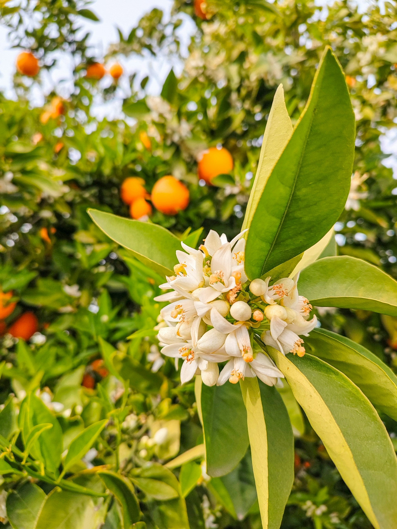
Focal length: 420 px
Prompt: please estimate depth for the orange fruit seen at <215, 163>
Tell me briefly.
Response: 0.765 m from the camera.

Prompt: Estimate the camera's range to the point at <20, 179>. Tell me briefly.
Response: Looks like 0.779 m.

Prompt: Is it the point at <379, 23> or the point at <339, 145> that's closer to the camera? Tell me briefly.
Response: Looks like the point at <339, 145>.

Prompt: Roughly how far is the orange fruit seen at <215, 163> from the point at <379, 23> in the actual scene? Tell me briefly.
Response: Looks like 0.397 m.

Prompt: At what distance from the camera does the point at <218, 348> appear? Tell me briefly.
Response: It's about 0.330 m away.

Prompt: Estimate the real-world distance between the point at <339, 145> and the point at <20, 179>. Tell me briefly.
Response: Close to 0.652 m.

